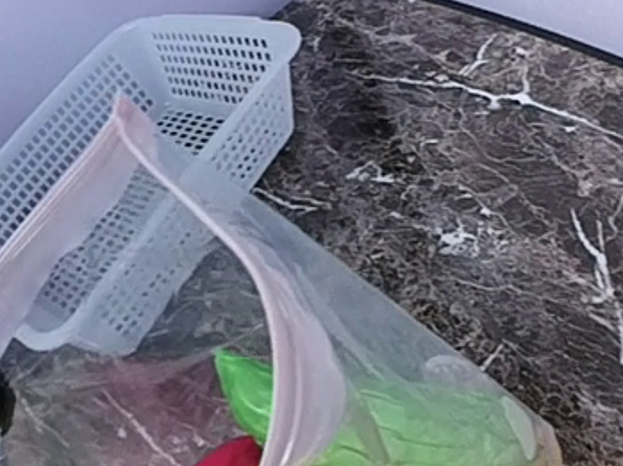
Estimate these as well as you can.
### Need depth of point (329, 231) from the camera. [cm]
Point (329, 231) sits about 50.4 cm away.

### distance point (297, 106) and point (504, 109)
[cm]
I get 20.9 cm.

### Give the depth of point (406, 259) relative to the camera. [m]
I'd say 0.463 m.

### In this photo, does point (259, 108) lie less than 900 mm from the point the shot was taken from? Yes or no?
yes

